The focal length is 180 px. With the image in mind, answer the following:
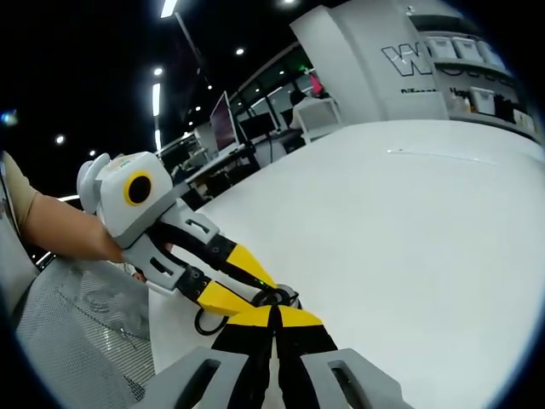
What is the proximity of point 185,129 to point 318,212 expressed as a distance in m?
5.174

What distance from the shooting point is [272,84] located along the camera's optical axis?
3032 millimetres

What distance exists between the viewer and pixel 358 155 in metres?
0.409

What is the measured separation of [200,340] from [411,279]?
0.200 m

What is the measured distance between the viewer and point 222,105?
61.2 centimetres

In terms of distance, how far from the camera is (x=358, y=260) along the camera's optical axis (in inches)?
6.14

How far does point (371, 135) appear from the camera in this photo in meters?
0.559

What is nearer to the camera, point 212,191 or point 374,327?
point 374,327

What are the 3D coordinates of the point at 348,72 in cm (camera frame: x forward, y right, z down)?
(151.0, 88.7, -174.1)

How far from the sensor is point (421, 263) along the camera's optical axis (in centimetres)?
11.5

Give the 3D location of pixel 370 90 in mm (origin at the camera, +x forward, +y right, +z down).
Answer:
(1522, 1123, -1489)

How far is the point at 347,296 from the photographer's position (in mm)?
129

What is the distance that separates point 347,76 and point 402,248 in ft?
7.785

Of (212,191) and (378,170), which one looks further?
(212,191)

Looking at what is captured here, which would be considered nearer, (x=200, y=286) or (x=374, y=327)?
(x=374, y=327)

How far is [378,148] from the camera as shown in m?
0.401

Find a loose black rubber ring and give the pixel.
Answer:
(203, 325)

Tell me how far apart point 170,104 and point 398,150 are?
3953mm
